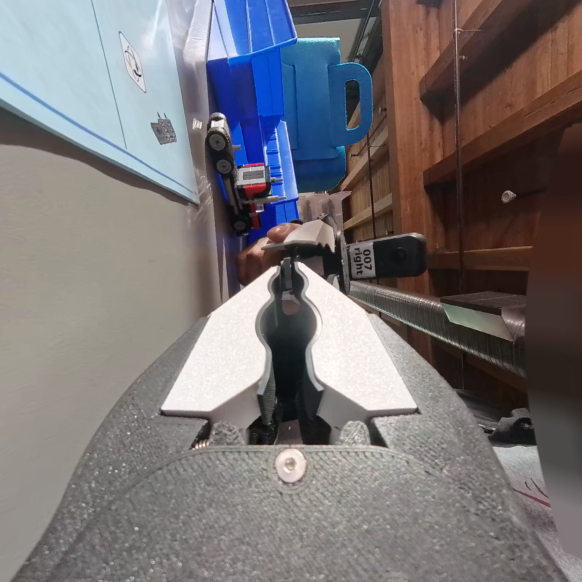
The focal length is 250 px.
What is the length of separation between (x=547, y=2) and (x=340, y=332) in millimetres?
4014

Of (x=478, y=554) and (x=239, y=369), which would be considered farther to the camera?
(x=239, y=369)

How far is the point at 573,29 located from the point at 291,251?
143.44 inches

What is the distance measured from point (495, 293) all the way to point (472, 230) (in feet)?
4.619

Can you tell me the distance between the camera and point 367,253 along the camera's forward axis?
0.960 ft

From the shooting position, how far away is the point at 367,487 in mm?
47

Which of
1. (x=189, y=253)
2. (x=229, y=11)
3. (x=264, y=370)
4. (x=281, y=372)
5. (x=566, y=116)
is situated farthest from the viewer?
(x=566, y=116)

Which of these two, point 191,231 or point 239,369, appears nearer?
point 239,369

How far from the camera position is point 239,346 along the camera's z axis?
82 millimetres

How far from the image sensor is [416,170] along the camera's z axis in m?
3.838

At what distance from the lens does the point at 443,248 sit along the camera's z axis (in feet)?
13.078

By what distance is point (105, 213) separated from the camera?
0.086 m

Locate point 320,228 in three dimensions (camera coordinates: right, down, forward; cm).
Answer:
(2.3, -4.9, 19.9)

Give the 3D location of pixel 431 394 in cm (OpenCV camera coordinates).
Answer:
(3.8, 2.8, 6.8)

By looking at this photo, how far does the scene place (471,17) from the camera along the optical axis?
8.860 feet

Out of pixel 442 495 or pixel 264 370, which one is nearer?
pixel 442 495

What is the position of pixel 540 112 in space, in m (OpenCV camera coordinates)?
(2.063, -1.476, 2.125)

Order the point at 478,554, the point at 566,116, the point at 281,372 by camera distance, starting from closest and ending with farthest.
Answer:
the point at 478,554 → the point at 281,372 → the point at 566,116

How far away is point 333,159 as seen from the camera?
663 mm

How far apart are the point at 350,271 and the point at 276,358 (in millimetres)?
138

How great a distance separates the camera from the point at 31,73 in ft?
0.204

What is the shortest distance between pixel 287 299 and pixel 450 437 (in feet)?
0.570

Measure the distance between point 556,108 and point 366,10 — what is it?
12.625ft
